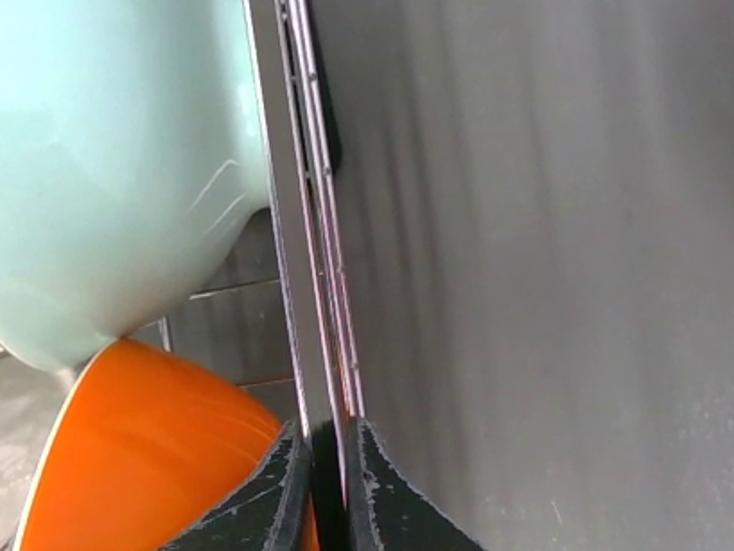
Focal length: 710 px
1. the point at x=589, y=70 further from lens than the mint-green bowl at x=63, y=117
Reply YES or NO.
YES
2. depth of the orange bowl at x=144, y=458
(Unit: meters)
~0.127 meters
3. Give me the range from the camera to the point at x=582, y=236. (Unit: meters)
~0.216 meters
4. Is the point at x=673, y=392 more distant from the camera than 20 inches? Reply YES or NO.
NO
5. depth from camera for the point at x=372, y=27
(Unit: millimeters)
~235 millimeters
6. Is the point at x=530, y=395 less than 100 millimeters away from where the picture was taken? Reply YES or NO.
NO
